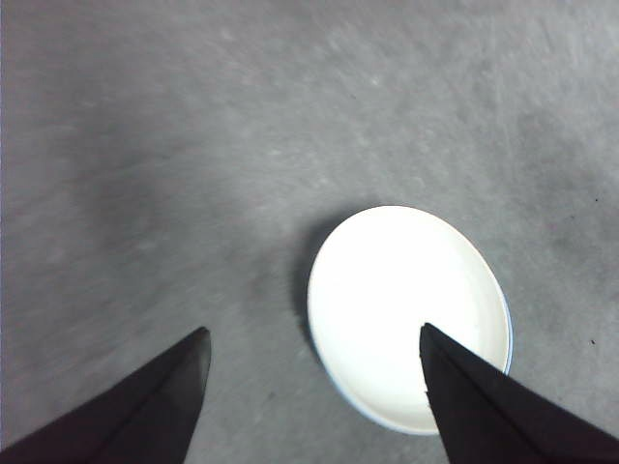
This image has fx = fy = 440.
How far should I advance the hand so its fingertips are level with the white plate at [394, 270]? Reply in plain English.

Around 11.4 in to go.

Which way to the white plate at [394, 270] from the tool tip, left or right? Reply in plain English.

I'd say right.

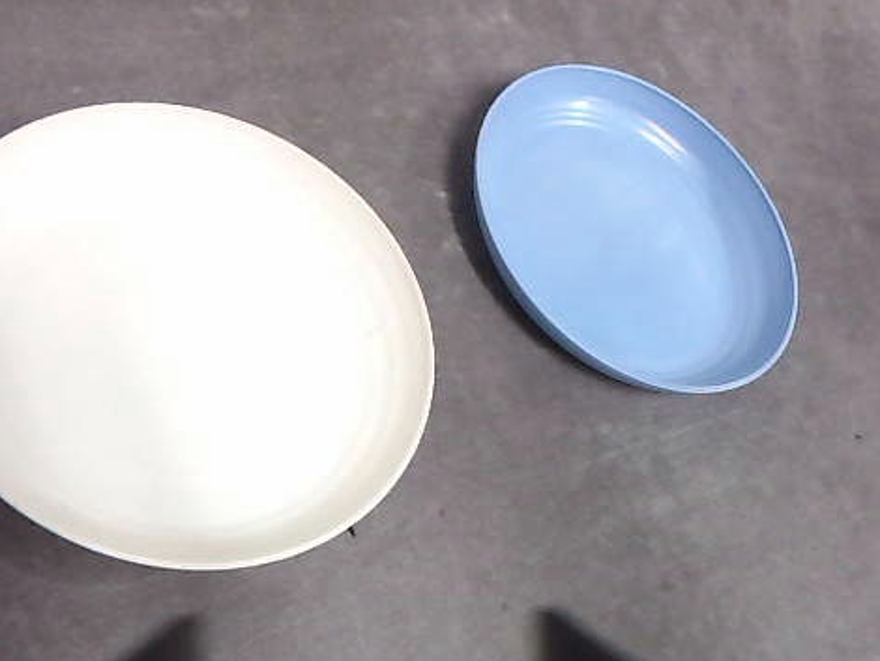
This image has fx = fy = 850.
How far should I advance the hand so its fingertips are level with the white plate at [167, 336]? Reply in plain English.

Around 9.1 in to go.

Which way to the blue plate at [633, 233] from the tool tip, left or right? Reply in plain English.

I'd say right.

